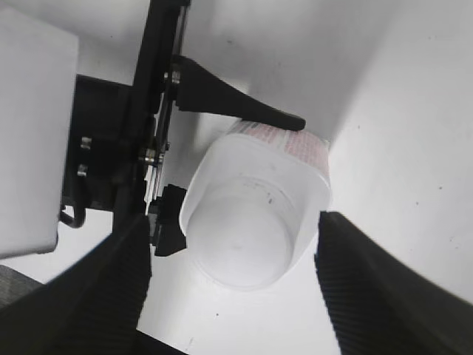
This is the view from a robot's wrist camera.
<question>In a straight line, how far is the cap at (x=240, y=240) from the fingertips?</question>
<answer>The gap is 0.3cm.</answer>
